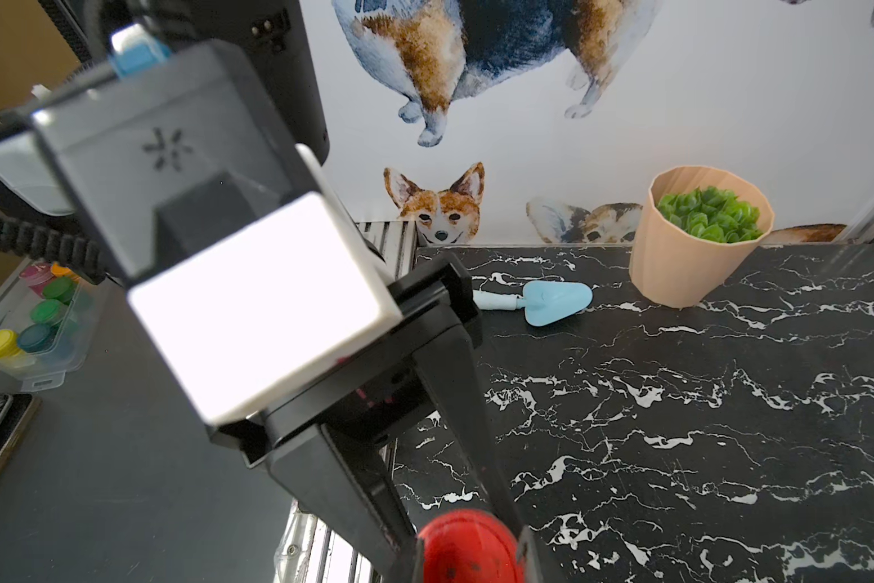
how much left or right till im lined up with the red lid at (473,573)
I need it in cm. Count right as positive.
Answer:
-0.1
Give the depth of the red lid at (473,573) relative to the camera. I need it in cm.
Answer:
9.3
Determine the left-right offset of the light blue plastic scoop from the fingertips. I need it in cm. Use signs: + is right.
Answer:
+9.3
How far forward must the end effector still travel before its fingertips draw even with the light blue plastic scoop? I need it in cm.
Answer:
40.6
